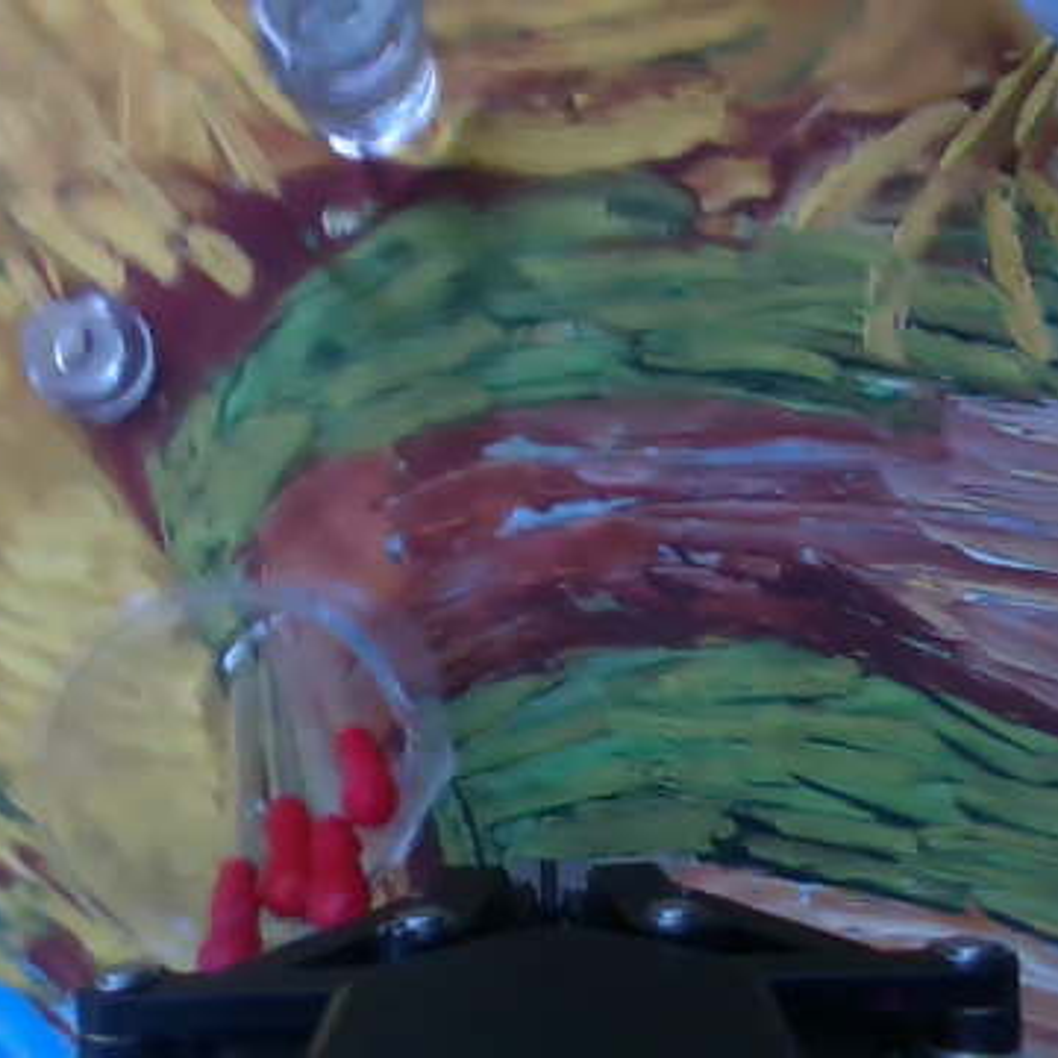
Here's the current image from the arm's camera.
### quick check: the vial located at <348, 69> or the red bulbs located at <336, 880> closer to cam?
The red bulbs is nearer.

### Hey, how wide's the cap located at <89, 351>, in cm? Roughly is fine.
Around 4 cm across.

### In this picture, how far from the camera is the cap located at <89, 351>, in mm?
401 mm from the camera.

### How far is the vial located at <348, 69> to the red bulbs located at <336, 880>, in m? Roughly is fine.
My estimate is 0.20 m.

